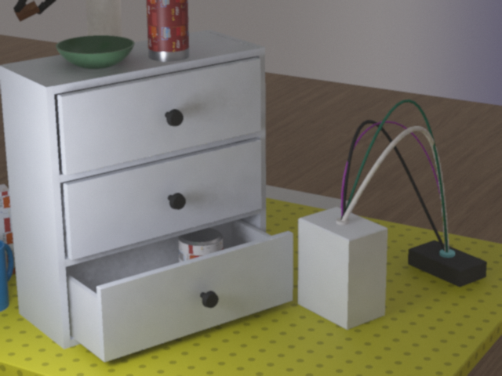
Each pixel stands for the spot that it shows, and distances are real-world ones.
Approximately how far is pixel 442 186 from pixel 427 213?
0.082 metres

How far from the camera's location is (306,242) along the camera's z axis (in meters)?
2.042

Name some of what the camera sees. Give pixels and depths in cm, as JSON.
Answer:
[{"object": "block", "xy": [27, 11], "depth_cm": 289.6}]

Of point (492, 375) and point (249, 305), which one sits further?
point (492, 375)

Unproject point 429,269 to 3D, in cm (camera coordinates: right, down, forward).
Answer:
(31.8, 14.5, 220.7)

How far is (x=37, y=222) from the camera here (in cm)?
193.7

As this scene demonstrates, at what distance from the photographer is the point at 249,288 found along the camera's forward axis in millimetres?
2019

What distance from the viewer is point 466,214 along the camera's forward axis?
502.5 cm

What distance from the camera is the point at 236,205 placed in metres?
2.068

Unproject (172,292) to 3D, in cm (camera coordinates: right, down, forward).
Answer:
(-12.2, 16.3, 192.6)

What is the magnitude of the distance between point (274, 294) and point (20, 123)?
502 mm

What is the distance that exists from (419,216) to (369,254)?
10.022 ft

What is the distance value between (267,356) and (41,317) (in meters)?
0.374

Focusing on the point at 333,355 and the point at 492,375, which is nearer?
the point at 333,355

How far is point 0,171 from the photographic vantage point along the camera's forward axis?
5.567 metres

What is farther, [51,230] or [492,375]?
[492,375]

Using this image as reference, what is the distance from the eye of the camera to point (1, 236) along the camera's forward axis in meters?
2.193

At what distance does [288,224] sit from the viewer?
2.440m
